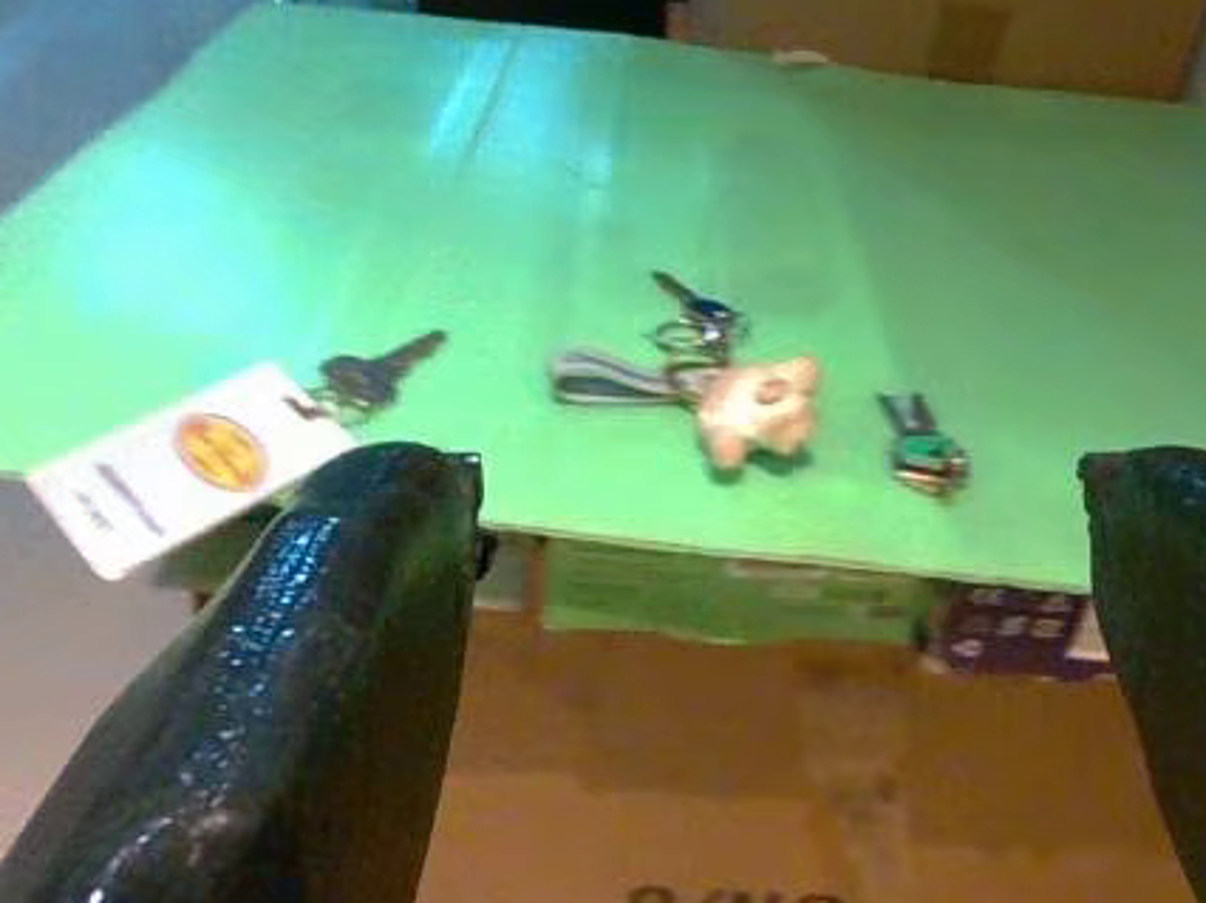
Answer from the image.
Compared with the right side of the image, does the left side show less or more of the green board @ (264, 230)?
A: more
B: less
A: more
To reach the cardboard box @ (811, 847) from the image centre, should the gripper move towards or away from the image's left edge?
A: away from
B: towards
A: away from
If a marble started at the cardboard box @ (811, 847) and rolled straight toward the left edge of the photo, would it cross the photo's centre line?
A: no
B: yes
B: yes
To get the white tag @ (171, 476) out of the picture by the shortest sideways route, do I slide it left or right?
A: left
B: right
A: left
